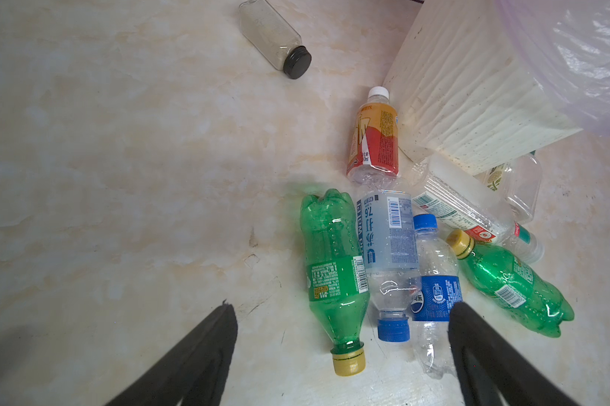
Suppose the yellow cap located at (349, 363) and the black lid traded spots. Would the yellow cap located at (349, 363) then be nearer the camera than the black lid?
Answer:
no
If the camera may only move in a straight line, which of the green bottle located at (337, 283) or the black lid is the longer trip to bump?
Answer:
the black lid
